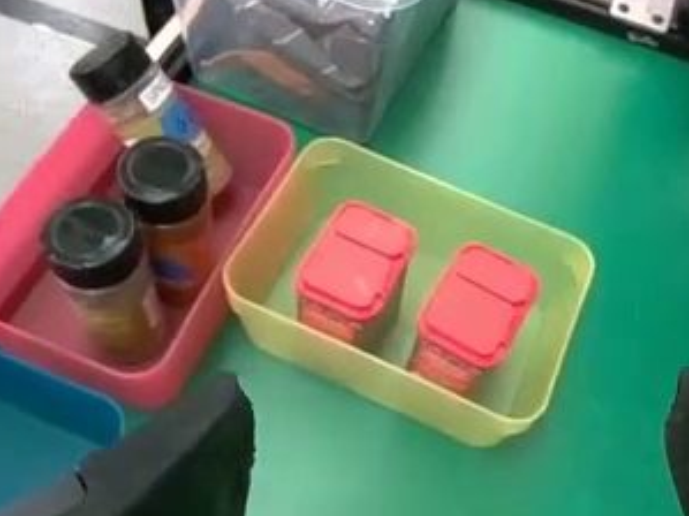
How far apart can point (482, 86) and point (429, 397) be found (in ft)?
0.97

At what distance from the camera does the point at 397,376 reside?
1.264 feet

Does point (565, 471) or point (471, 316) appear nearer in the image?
point (471, 316)

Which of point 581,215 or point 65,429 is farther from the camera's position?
point 581,215

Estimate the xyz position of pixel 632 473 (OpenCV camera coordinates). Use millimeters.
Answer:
(170, 127, 425)

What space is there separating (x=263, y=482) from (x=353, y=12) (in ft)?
0.89

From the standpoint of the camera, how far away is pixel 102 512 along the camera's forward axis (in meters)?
0.07

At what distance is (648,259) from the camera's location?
510 millimetres

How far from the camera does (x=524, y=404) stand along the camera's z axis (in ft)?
1.37

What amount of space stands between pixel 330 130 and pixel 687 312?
278 millimetres

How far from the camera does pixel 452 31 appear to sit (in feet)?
2.04

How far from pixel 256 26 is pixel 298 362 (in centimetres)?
21.5

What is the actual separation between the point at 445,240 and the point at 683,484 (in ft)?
1.28

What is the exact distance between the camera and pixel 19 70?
1680mm

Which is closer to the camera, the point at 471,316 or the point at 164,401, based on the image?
the point at 471,316

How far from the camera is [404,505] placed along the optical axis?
409mm

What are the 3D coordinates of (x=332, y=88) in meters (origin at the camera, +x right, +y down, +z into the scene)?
(-0.007, -0.112, 0.502)

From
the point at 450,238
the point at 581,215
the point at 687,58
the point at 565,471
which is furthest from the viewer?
the point at 687,58

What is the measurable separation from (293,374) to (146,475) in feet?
1.24

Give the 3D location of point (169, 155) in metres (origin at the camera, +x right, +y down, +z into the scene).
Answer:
(-0.089, -0.052, 0.392)

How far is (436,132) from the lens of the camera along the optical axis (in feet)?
1.84

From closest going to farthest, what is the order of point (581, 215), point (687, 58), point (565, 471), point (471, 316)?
point (471, 316) < point (565, 471) < point (581, 215) < point (687, 58)

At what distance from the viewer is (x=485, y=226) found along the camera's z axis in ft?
1.50
